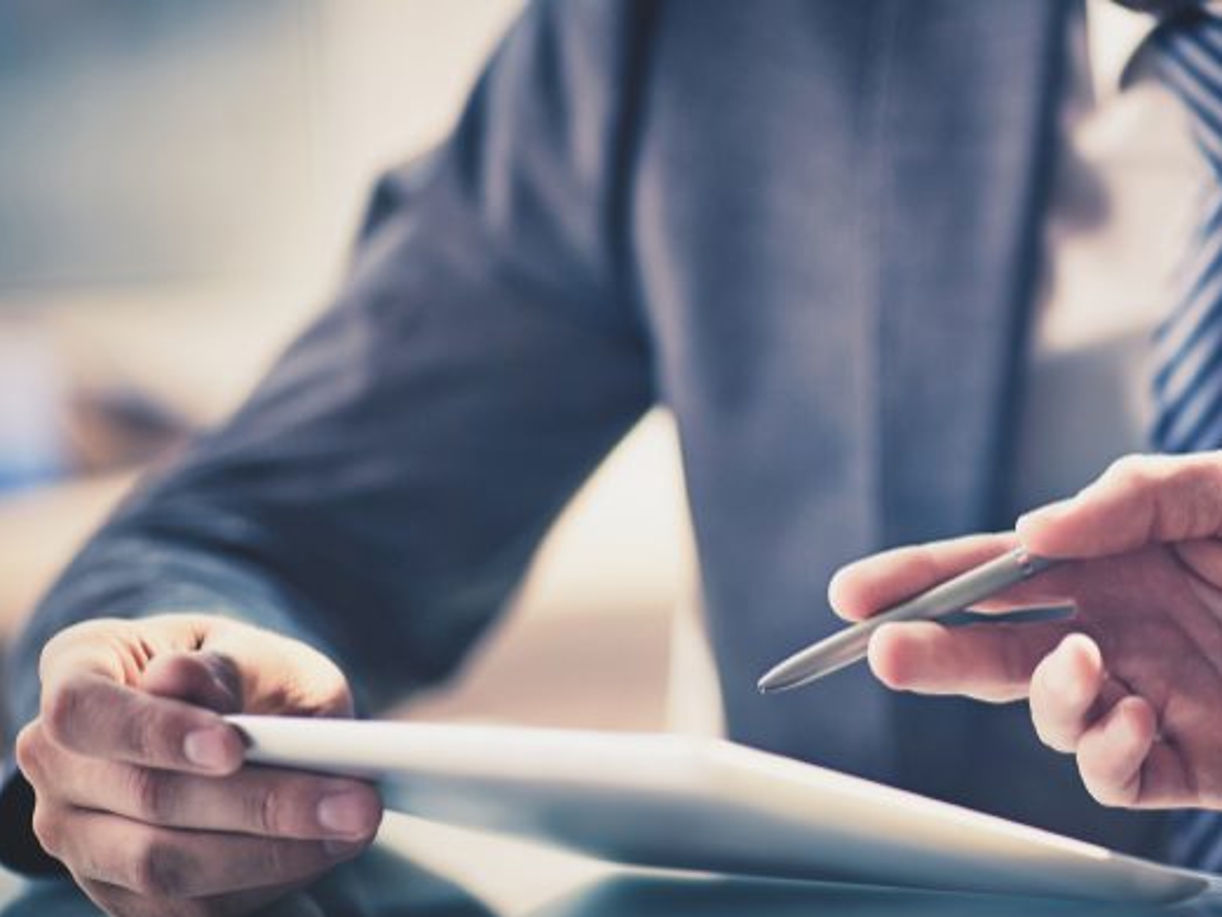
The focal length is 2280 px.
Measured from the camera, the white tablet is fifty-one centimetres away.
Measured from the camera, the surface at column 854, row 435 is eighty-three centimetres away.
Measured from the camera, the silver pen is fifty-nine centimetres away.
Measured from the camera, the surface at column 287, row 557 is eighty-three centimetres away.
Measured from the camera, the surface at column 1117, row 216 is eighty-four centimetres away.
